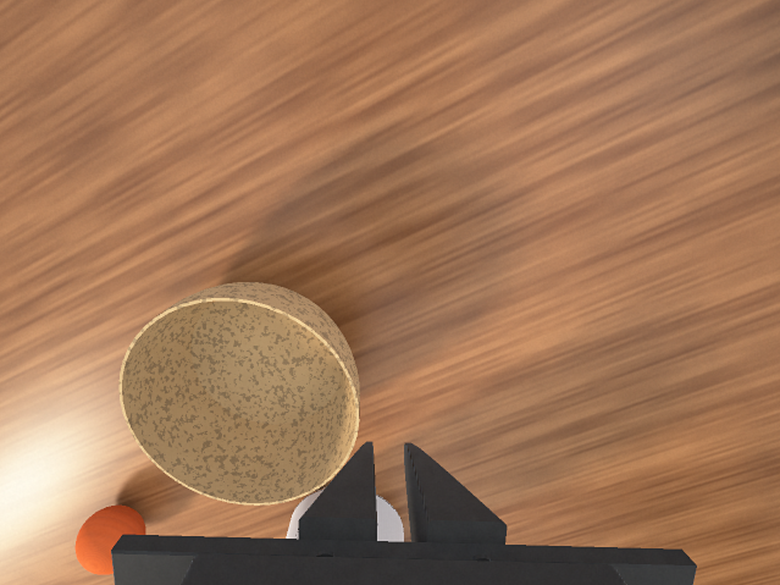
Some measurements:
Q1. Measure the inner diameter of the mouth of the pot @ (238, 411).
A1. approx. 10.9 centimeters

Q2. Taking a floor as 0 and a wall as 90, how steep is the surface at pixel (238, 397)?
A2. approx. 0°

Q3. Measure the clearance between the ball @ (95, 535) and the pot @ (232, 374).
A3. approx. 8.9 centimeters

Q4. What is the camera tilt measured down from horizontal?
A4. approx. 70°

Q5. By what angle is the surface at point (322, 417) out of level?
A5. approx. 63°

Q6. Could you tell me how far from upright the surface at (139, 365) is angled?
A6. approx. 5°

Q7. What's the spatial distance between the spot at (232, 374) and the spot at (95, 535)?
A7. approx. 13.3 centimeters

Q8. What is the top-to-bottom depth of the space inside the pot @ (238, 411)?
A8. approx. 5.0 centimeters

